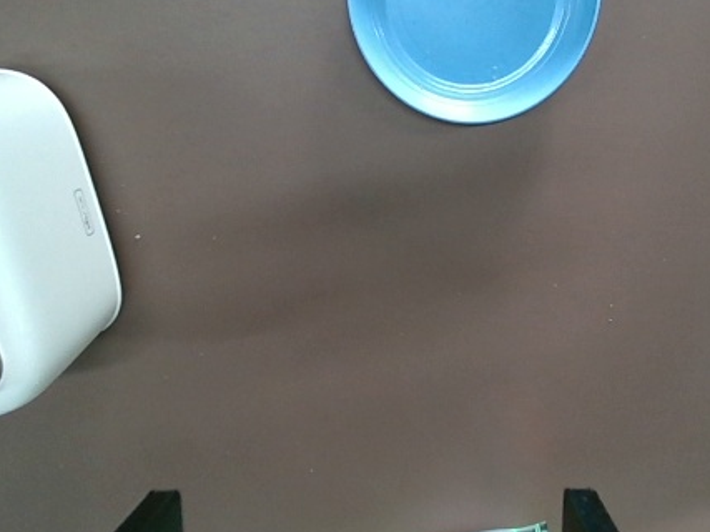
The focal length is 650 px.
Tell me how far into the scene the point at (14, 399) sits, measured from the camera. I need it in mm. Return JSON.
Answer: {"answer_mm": 456}
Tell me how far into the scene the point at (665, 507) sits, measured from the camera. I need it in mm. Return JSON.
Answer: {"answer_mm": 681}
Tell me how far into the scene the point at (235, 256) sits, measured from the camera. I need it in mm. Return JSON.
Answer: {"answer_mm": 591}
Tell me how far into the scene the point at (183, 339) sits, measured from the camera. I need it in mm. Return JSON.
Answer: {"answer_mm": 620}
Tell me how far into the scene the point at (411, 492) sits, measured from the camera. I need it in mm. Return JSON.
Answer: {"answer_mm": 678}
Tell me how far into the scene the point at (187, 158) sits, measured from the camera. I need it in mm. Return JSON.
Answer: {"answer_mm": 561}
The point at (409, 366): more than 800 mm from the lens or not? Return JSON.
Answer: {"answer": false}
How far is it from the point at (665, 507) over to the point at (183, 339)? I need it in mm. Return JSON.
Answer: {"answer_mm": 543}
